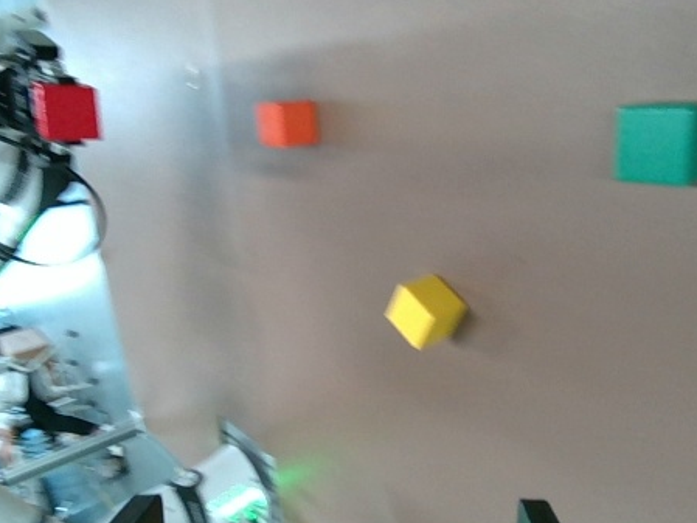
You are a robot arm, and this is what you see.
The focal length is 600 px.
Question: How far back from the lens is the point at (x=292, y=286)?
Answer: Approximately 34.1 inches

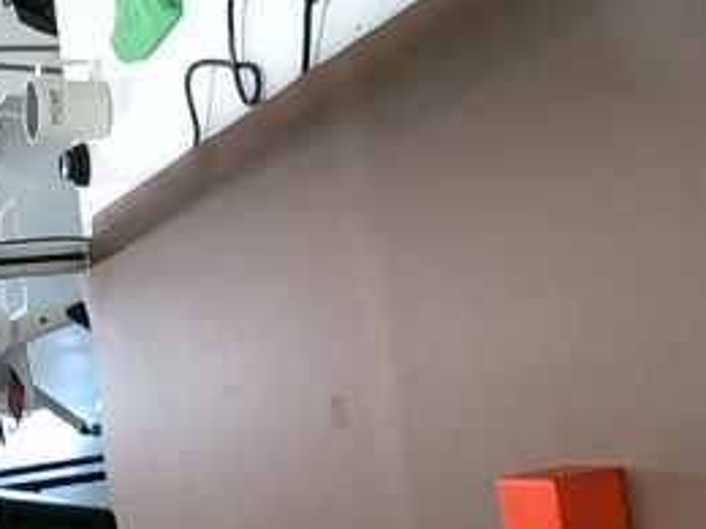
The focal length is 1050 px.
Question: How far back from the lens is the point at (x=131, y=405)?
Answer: Approximately 53.3 inches

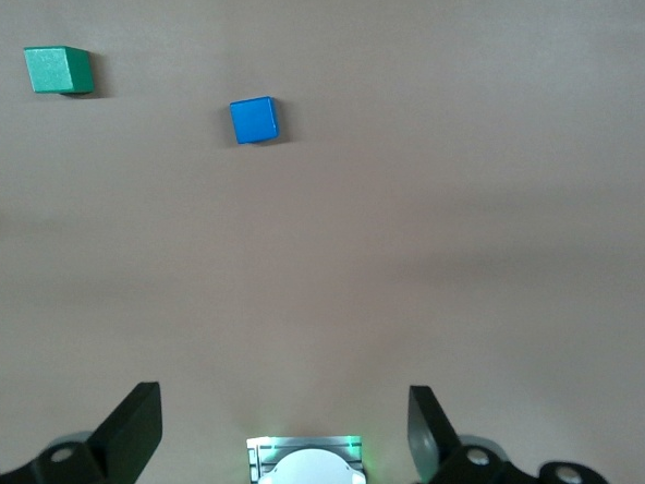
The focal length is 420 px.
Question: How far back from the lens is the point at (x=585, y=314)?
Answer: Approximately 26.2 inches

